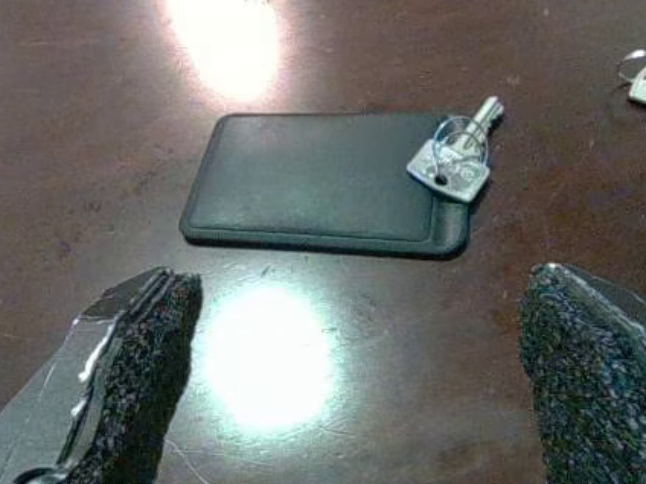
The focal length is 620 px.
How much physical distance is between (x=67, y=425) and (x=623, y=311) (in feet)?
0.24

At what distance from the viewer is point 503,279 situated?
0.667 ft

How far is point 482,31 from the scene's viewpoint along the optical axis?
0.27 metres

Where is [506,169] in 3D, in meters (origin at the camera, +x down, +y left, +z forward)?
(-0.026, -0.066, 0.228)

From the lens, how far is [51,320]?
21.8 cm

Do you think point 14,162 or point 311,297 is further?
point 14,162

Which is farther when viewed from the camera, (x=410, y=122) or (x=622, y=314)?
(x=410, y=122)

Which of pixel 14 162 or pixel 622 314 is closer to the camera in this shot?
pixel 622 314

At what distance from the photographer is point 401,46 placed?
0.901 feet

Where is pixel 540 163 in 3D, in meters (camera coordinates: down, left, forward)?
(-0.028, -0.078, 0.227)

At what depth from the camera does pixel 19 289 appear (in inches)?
8.98

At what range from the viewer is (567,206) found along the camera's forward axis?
0.706 ft

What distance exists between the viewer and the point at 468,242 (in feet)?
0.70

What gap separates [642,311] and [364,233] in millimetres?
132

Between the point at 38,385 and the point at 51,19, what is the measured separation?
316 mm

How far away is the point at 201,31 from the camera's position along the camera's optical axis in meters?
0.30

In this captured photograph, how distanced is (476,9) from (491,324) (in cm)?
15.8
